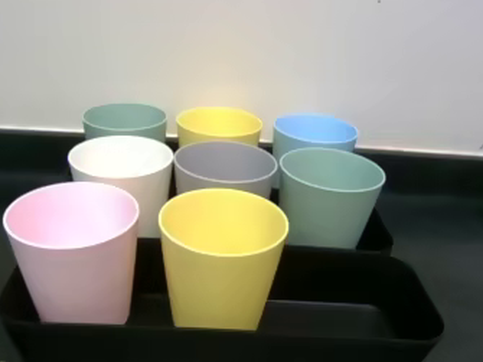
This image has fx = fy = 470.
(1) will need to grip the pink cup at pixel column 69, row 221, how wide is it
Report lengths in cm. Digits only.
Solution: 6.6
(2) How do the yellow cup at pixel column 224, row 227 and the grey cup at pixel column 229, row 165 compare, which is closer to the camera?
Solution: yellow cup
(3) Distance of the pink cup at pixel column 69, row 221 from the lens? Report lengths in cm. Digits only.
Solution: 29.6
